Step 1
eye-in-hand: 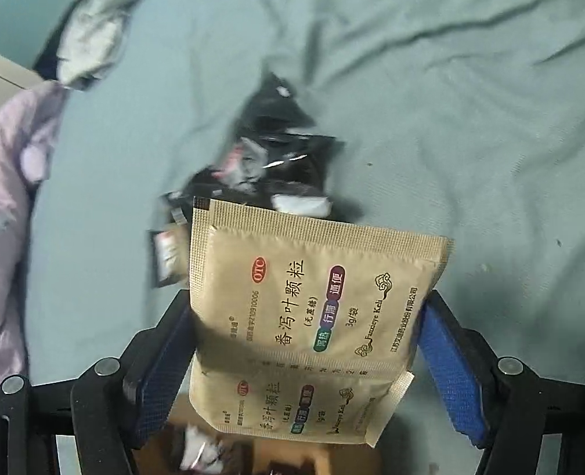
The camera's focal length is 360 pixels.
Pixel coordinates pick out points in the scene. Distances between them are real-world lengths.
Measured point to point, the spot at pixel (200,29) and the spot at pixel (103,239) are 306 mm apart.
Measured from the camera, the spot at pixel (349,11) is 270 mm away.
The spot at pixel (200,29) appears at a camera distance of 410 mm.
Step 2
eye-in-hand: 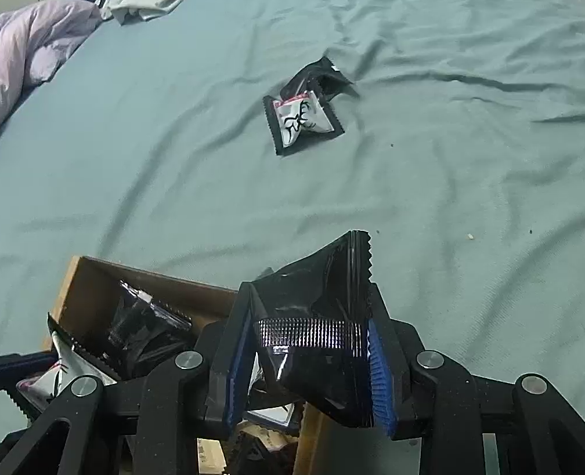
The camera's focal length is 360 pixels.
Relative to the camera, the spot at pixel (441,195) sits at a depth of 255 mm.
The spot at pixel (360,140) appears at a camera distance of 300 mm.
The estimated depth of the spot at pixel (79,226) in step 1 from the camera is 481 mm.
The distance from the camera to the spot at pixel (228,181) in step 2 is 312 mm.
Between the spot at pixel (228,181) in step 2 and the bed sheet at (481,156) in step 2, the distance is 220 mm.
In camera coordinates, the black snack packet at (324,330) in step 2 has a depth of 96 mm.
